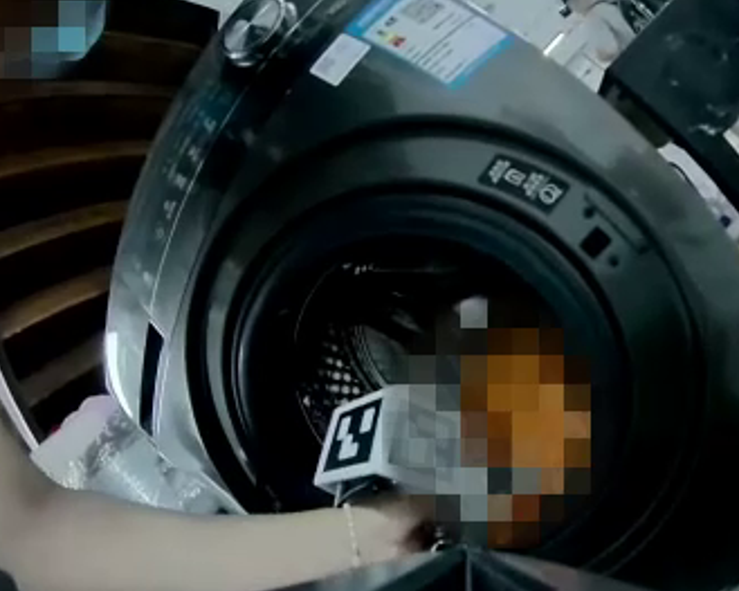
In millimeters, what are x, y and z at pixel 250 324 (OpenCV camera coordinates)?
(-110, 24, 322)

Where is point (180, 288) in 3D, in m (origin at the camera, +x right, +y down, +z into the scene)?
(-0.181, -0.012, 0.331)

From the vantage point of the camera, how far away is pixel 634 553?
19.9 centimetres

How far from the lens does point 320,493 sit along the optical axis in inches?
13.76

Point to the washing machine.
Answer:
[493,259]

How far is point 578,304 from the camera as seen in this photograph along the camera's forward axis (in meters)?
0.216

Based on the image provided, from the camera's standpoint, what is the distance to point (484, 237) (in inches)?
9.35

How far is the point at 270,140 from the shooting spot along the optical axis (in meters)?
0.277

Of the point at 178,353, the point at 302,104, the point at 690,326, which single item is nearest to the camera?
the point at 690,326

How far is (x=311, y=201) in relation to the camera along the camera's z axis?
280 mm

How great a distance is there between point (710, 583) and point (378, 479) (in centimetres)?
44.1

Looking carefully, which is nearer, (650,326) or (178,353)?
(650,326)

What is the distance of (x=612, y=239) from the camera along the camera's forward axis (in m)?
0.200

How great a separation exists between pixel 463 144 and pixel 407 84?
0.059m

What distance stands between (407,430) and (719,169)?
0.452 metres

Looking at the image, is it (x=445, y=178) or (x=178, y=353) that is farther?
(x=178, y=353)

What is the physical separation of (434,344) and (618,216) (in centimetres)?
55.5

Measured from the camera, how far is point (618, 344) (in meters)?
0.206
